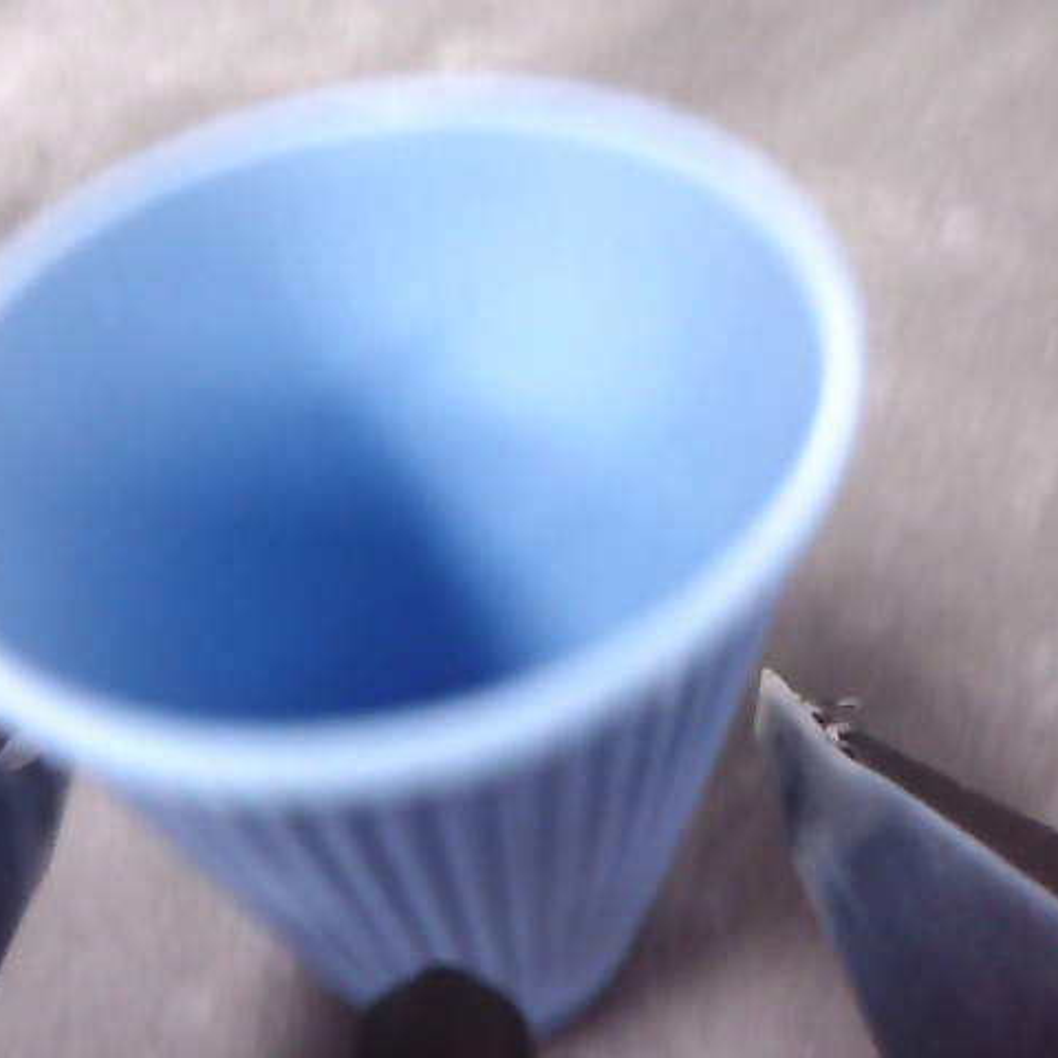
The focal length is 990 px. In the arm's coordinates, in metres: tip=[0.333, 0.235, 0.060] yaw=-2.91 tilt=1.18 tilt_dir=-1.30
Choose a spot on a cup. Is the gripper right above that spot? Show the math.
Cup: at (389, 596)
Spot straight below the gripper: (445, 876)
Offset right in the picture ≈ -0.006 m
Offset up in the picture ≈ 0.025 m
Picture right, in the arm's axes = (cos(yaw), sin(yaw)) = (cos(-2.91), sin(-2.91)) = (-0.973, -0.230)
Picture up, in the arm's axes = (-sin(yaw), cos(yaw)) = (0.230, -0.973)
Move = offset right * picture right + offset up * picture up = -0.006 * (-0.973, -0.230) + 0.025 * (0.230, -0.973) = (0.012, -0.023) m
New position = tip + move = (0.333, 0.235) + (0.012, -0.023) = (0.345, 0.212) m
Distance to move = sqrt(0.012^2 + (-0.023)^2) = 0.026 m
Lined up (within 0.02 m)? 0.026 >= 0.02, so no
